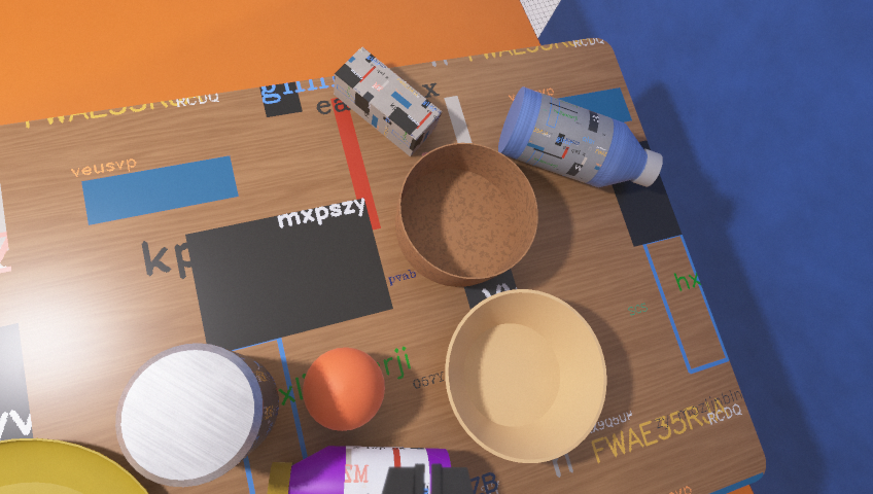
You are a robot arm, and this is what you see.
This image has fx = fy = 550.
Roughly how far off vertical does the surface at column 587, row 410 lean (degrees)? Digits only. 29
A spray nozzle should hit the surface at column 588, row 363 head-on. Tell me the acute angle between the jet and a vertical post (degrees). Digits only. 61
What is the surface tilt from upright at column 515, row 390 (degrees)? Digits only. 90
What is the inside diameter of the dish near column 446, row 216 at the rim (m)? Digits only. 0.106
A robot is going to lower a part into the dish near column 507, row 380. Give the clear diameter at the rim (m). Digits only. 0.119
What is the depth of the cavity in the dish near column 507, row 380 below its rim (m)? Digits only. 0.035
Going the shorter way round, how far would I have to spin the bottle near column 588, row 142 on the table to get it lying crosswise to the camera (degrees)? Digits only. 15
